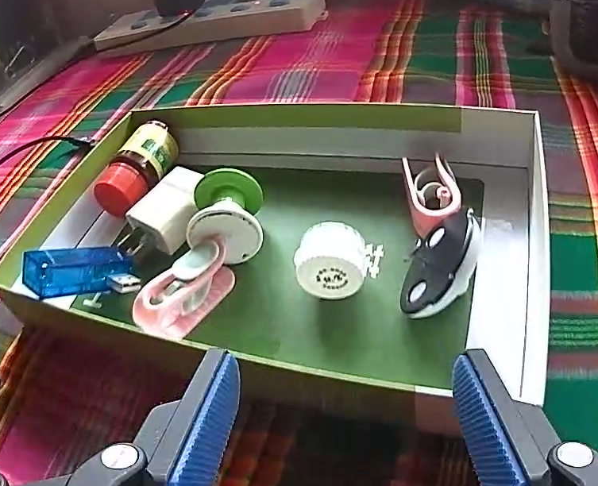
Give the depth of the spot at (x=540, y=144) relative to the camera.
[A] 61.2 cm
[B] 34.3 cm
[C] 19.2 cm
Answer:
C
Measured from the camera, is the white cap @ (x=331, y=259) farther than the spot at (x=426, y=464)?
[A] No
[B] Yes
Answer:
B
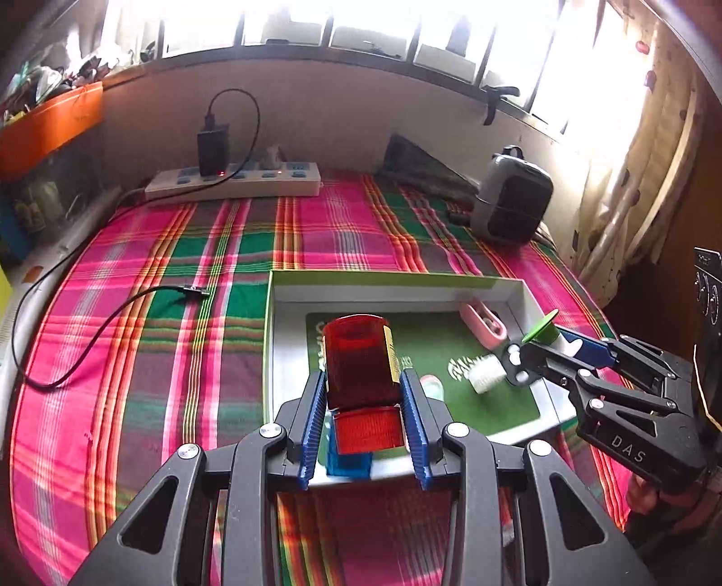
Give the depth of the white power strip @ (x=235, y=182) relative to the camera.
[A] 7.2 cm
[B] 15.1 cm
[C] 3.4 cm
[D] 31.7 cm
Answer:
D
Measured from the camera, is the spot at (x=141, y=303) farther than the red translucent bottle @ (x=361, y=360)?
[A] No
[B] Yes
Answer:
B
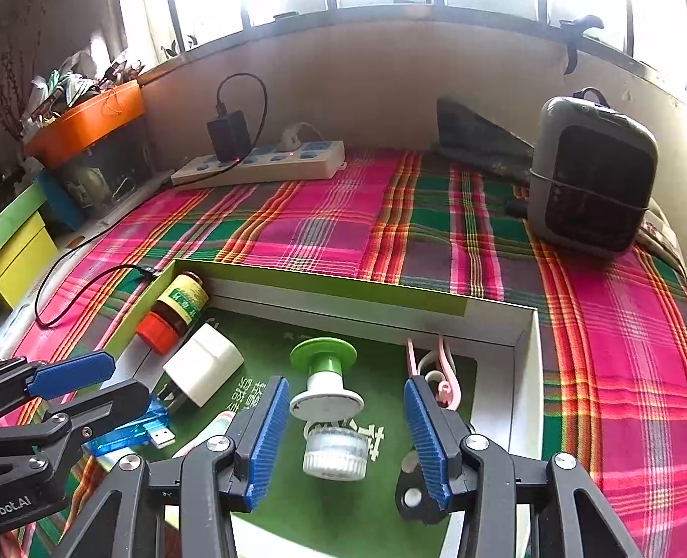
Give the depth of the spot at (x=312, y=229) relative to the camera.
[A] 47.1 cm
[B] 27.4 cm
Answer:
B
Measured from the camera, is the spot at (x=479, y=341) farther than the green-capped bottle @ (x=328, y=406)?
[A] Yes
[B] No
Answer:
A
